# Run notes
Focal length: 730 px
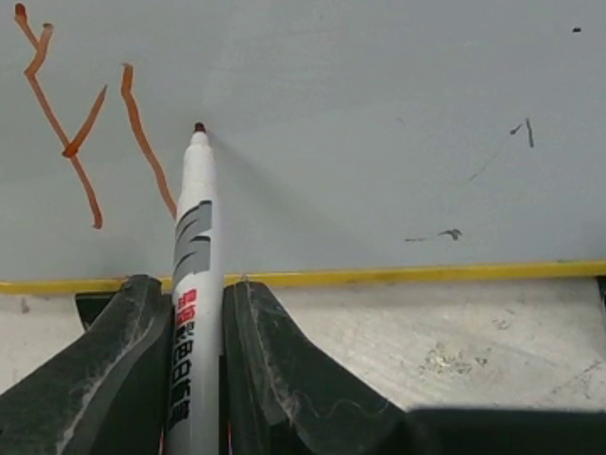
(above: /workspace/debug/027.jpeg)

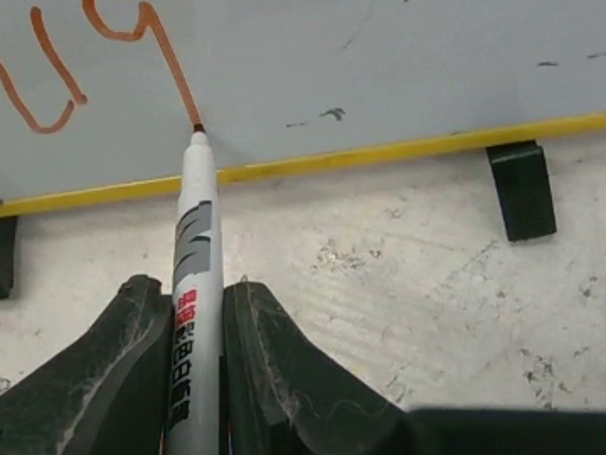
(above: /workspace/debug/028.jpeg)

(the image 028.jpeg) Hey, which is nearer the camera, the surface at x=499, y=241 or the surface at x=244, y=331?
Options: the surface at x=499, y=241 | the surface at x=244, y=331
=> the surface at x=244, y=331
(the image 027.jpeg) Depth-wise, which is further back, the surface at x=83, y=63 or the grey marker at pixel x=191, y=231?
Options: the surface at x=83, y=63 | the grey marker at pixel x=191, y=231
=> the surface at x=83, y=63
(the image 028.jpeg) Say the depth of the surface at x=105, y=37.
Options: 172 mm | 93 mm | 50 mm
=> 172 mm
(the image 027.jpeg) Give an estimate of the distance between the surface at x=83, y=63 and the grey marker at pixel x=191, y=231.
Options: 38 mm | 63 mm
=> 63 mm
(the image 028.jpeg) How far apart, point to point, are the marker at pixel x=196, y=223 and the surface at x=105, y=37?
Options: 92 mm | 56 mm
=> 56 mm
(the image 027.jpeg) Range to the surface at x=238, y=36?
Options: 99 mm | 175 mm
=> 175 mm
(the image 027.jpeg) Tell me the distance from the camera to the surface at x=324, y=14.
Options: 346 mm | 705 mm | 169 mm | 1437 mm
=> 169 mm
